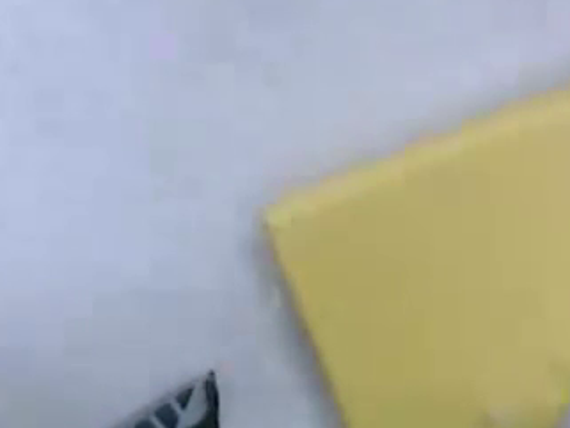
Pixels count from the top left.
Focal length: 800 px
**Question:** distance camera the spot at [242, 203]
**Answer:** About 11 cm

